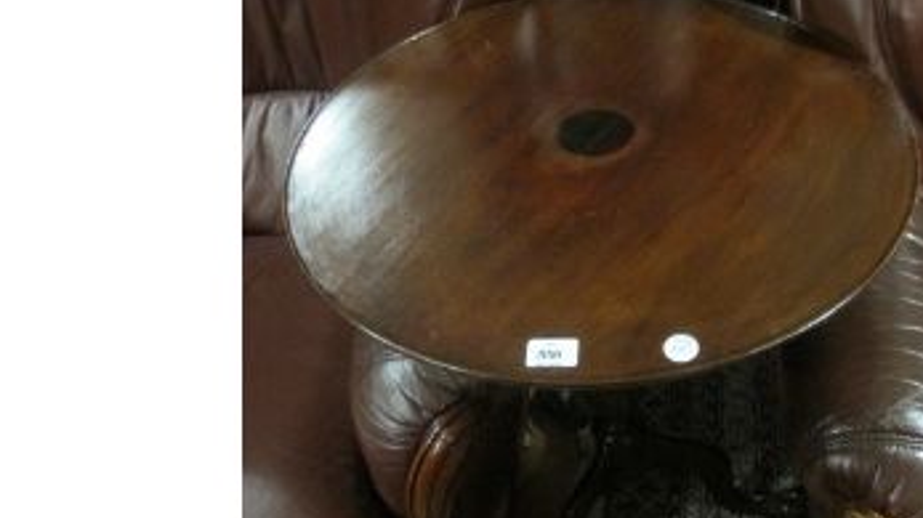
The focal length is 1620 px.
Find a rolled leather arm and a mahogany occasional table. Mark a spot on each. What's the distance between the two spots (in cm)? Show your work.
Rolled leather arm: pixel (892, 447), depth ~ 146.6 cm
Mahogany occasional table: pixel (599, 208), depth ~ 153.0 cm
Offset across the image ~ 34.5 cm
Depth offset = 153.0 - 146.6 = 6.4 cm
Total distance = sqrt(offset across the image**2 + depth offset**2) = sqrt(34.5**2 + 6.4**2) = 35.1 cm
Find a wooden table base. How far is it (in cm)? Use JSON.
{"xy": [605, 466], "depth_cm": 192.4}
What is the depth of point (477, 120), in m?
1.638
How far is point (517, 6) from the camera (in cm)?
179.7
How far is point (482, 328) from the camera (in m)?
1.438
